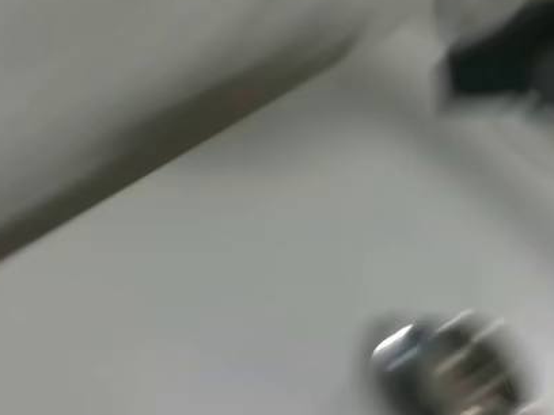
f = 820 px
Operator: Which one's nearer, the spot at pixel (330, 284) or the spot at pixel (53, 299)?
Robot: The spot at pixel (53, 299)
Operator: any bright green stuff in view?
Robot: no, nothing green
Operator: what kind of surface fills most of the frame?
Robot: A plain, pale grey-white surface that looks smooth.
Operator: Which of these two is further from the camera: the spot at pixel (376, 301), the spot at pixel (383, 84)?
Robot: The spot at pixel (383, 84)
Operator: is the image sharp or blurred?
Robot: blurred
